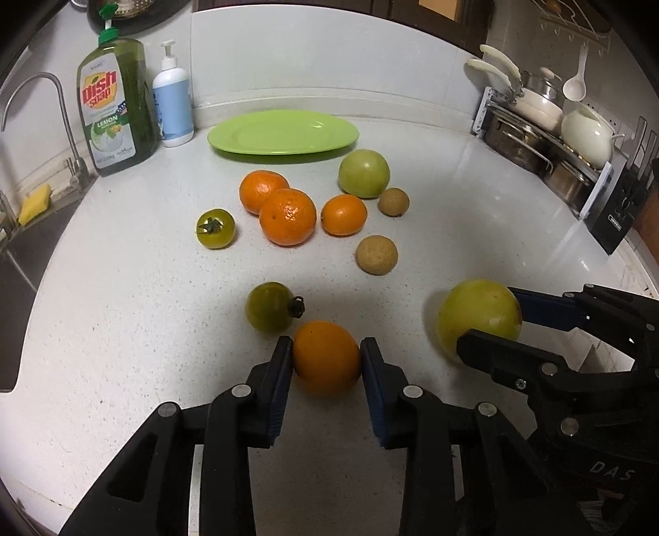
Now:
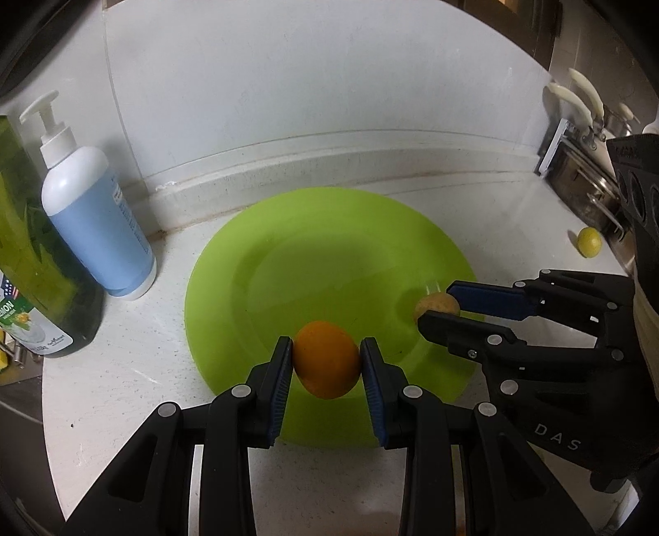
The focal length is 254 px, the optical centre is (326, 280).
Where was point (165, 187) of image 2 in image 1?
[204, 105]
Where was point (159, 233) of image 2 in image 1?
[194, 129]
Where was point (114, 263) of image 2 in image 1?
[177, 118]
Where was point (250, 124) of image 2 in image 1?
[253, 78]
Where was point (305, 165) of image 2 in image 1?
[280, 101]
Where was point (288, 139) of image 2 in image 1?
[272, 88]
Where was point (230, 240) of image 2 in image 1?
[235, 121]
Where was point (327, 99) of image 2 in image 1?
[293, 69]
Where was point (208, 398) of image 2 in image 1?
[207, 160]
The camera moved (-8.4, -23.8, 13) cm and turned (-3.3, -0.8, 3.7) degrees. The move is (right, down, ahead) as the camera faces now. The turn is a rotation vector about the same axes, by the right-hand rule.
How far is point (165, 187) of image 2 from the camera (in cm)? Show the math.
Same point in image 1: (204, 105)
Lens distortion: too large to triangulate
Estimated depth ≈ 19.9 cm
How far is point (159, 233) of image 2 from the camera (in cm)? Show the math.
Same point in image 1: (194, 129)
Lens distortion: too large to triangulate
Estimated depth ≈ 22.3 cm
